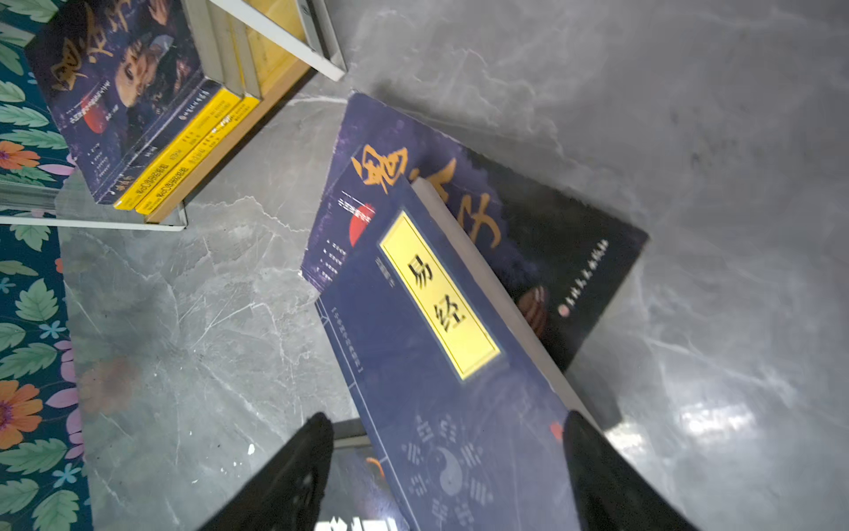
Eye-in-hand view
The scene depth at the navy book at (464,395) is 16.5 cm.
Based on the photo, the length of the yellow title label at (470,347) is estimated at 9.2 cm.
Between the dark portrait cover at (113,59) and the yellow title label at (470,347), the more distant from the lens is the dark portrait cover.
The real-world distance between the navy book at (464,395) and the yellow title label at (470,347) is approximately 2.6 cm.
